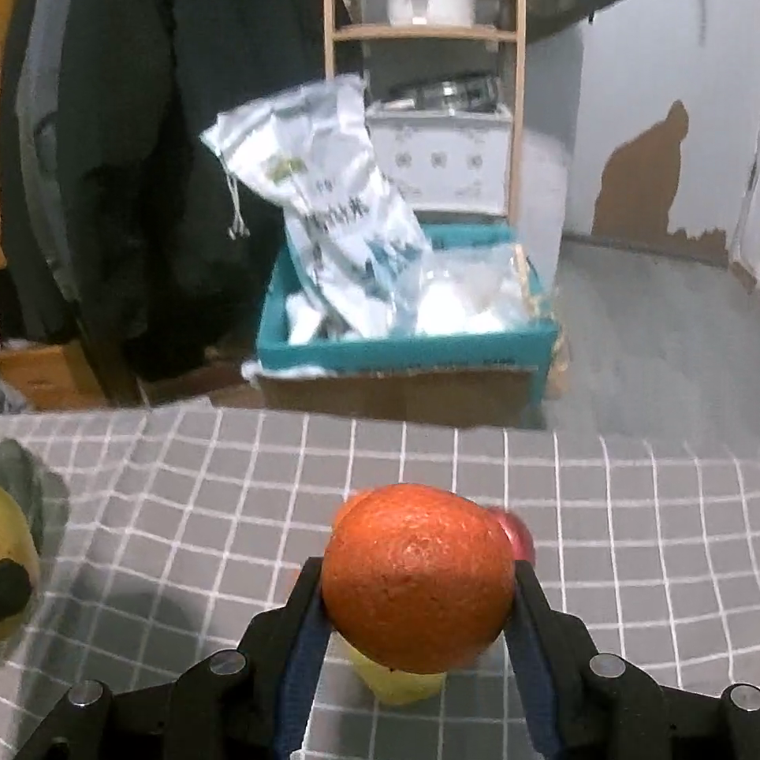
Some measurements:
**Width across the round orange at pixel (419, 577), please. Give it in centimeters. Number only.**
4.1

